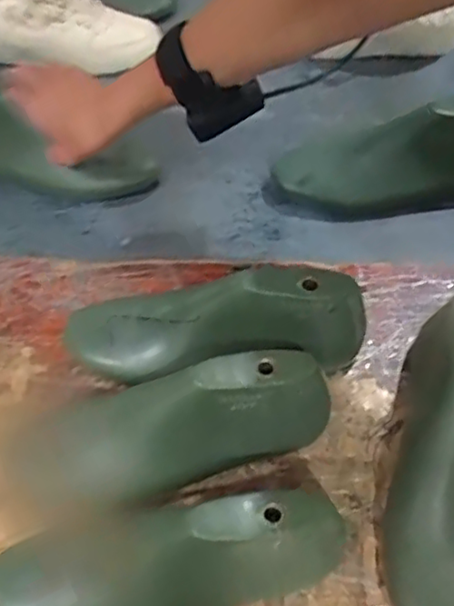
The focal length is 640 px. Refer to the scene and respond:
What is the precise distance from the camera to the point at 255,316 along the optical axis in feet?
1.628

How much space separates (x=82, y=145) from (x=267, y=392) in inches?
11.60

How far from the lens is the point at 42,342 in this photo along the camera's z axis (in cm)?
58.1

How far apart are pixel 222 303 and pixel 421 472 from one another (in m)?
0.192

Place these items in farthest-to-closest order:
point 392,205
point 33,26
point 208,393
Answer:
point 33,26 → point 392,205 → point 208,393

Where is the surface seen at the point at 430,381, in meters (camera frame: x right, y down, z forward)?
(0.156, 0.060, 0.484)

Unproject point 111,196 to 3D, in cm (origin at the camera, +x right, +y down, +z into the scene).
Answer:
(-12.3, -11.3, 69.1)

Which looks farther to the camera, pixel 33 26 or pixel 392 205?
pixel 33 26

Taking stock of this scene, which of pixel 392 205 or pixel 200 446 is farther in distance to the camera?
pixel 392 205

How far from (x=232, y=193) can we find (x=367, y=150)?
0.150 metres

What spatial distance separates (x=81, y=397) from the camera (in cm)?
54.8

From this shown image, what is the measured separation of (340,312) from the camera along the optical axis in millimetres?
492

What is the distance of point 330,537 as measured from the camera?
41.0cm

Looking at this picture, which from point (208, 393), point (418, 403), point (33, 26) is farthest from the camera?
point (33, 26)

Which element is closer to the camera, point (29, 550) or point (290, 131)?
point (29, 550)

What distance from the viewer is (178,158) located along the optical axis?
27.33 inches

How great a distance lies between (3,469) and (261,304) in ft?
0.801

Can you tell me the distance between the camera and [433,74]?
2.567ft

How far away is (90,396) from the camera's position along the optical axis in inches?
21.55

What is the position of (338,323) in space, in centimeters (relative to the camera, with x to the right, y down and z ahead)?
(8.7, 1.6, 49.9)

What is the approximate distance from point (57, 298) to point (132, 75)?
0.684 ft

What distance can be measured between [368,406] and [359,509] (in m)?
0.086

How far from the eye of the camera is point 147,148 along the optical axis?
2.254 ft
